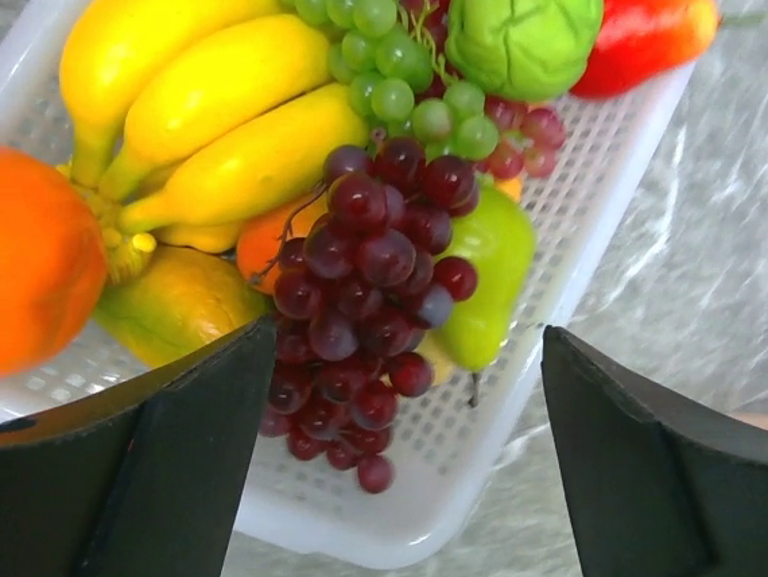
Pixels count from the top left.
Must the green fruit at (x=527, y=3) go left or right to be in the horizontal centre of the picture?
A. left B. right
A

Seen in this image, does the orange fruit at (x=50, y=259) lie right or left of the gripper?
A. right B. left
B

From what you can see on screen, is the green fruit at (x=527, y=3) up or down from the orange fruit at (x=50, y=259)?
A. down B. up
B

